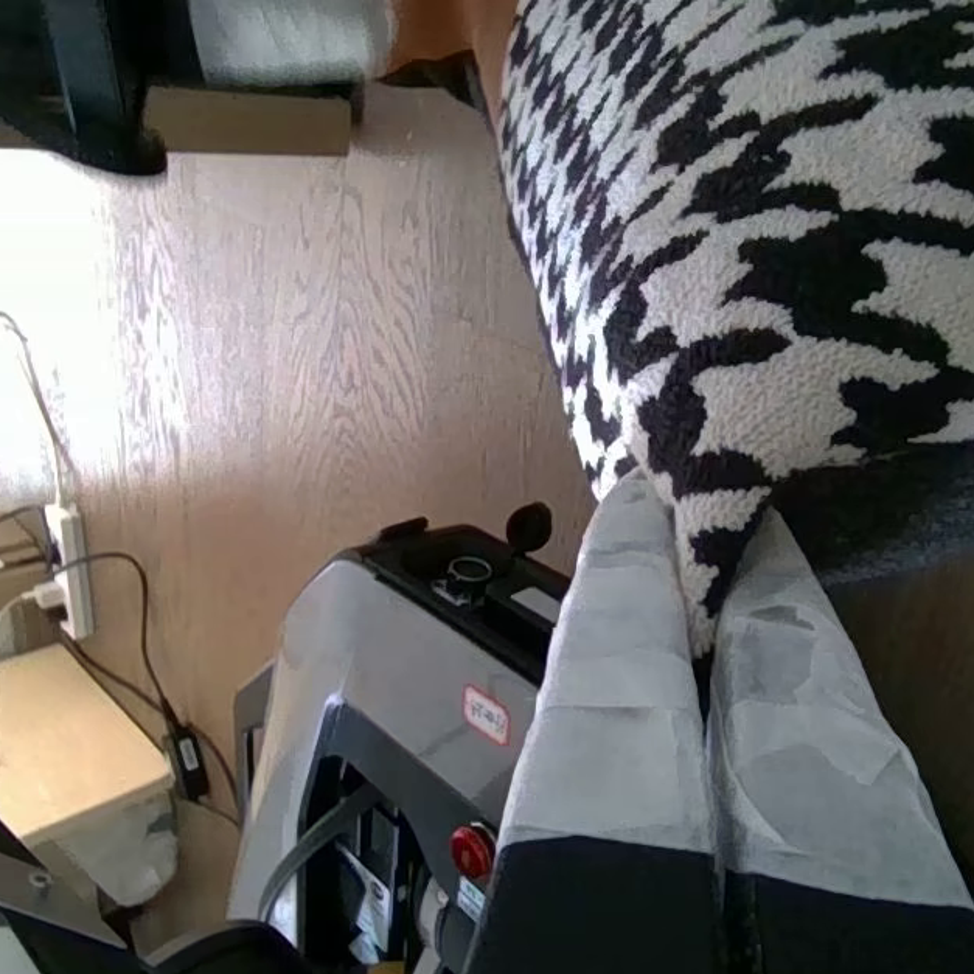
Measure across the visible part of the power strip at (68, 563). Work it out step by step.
Physical span ≈ 21.8 cm
Endpoints: (62, 505), (78, 641)
Span in pixels = √((78 - 62)² + (641 - 505)²) = 137 px
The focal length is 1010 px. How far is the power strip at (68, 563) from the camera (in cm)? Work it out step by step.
Depth = focal length × physical span / span in pixels = 1010 × 21.8 / 137 = 160.7 cm
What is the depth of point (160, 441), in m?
1.237
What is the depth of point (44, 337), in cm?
141.3
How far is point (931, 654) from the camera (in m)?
0.603
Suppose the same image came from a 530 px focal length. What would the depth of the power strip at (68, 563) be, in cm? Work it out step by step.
Depth = focal length × physical span / span in pixels = 530 × 21.8 / 137 = 84.3 cm
